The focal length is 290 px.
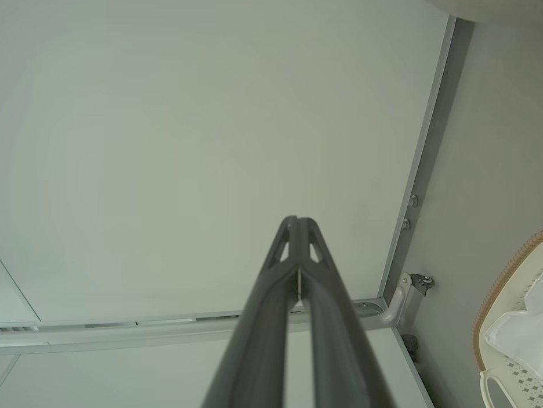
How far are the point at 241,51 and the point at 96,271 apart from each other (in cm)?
74.4

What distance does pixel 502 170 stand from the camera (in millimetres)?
541

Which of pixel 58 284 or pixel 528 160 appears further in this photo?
pixel 58 284

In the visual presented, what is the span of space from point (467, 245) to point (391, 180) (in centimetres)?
24.2

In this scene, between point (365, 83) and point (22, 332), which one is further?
point (22, 332)

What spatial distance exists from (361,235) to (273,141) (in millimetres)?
401

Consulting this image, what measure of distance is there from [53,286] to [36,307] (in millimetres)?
124

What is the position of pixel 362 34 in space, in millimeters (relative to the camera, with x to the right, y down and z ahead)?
(191, -354, 581)

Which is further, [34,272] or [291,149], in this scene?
[34,272]

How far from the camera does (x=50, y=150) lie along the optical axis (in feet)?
2.195

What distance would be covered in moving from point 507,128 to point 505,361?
0.421 meters

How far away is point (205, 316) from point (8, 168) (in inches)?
26.59

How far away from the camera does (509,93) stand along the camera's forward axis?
1.688 feet

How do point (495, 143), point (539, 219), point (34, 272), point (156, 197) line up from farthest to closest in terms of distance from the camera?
point (34, 272) → point (156, 197) → point (495, 143) → point (539, 219)

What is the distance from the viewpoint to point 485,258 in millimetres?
595

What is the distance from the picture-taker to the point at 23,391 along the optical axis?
742 millimetres

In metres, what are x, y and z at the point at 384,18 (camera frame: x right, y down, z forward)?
(0.232, -0.382, 0.566)

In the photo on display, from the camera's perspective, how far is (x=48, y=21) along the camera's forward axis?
540mm

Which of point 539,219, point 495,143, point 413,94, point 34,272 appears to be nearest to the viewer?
point 539,219

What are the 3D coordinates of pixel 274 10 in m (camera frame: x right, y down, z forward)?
(0.006, -0.382, 0.557)

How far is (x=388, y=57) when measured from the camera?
60.5cm

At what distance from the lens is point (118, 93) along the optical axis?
61.5cm

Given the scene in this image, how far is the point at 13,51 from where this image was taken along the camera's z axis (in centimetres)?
56.0
